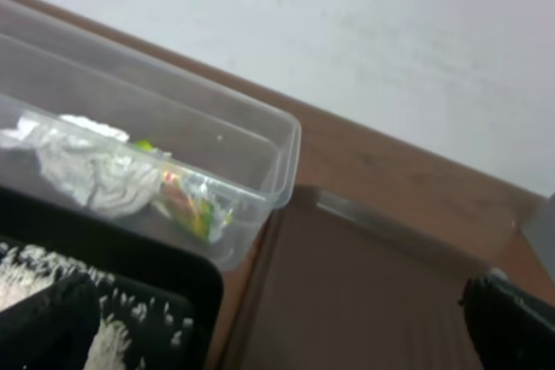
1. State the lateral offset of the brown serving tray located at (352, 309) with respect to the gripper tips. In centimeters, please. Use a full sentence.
The sideways correction needed to align the end effector with the brown serving tray located at (352, 309) is 6.3 cm right.
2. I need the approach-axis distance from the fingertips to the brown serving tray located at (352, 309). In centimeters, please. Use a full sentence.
Looking down the gripper's axis, the fingertips are behind the brown serving tray located at (352, 309) by 18.0 cm.
